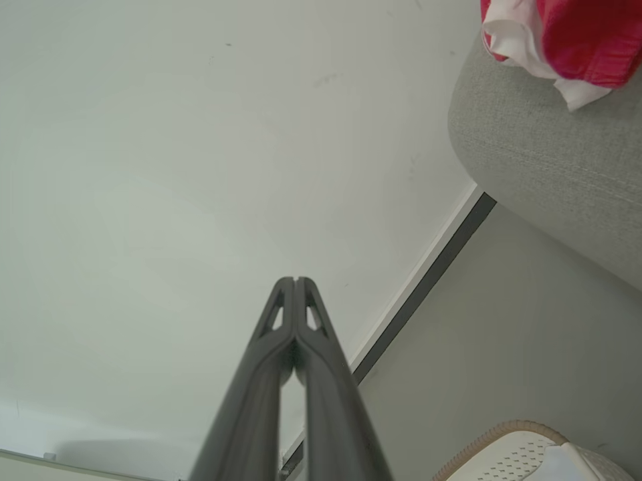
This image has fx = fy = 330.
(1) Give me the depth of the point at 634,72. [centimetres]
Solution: 17.0 cm
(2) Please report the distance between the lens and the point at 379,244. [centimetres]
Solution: 71.4 cm
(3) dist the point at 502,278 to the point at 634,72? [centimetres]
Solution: 52.2 cm
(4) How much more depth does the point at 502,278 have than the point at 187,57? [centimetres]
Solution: 11.4 cm
